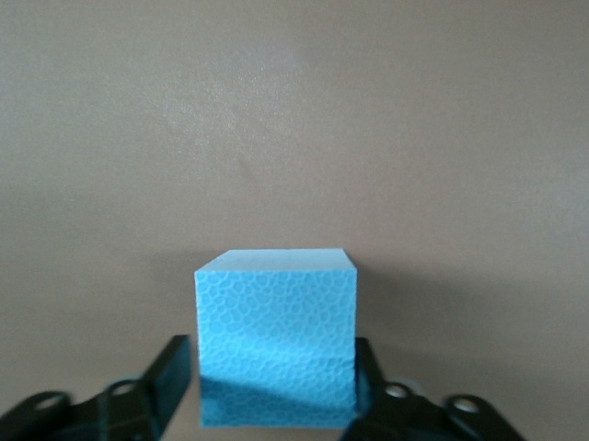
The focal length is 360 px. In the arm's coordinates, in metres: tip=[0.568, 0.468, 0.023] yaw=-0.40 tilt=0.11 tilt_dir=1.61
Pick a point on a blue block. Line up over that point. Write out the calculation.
Blue block: pixel (277, 335)
Going straight down, the gripper lands at: (273, 351)
Offset right in the picture: about 0.005 m
Offset up in the picture: about 0.018 m
Picture right, in the arm's axes = (cos(yaw), sin(yaw)) = (cos(-0.40), sin(-0.40)) = (0.921, -0.389)
Picture up, in the arm's axes = (-sin(yaw), cos(yaw)) = (0.389, 0.921)
Move = offset right * picture right + offset up * picture up = 0.005 * (0.921, -0.389) + 0.018 * (0.389, 0.921) = (0.012, 0.015) m
New position = tip + move = (0.568, 0.468) + (0.012, 0.015) = (0.580, 0.483) m
Length of the move = sqrt(0.012^2 + 0.015^2) = 0.019 m
Lined up before moving (within 0.02 m)? 0.019 < 0.02, so yes
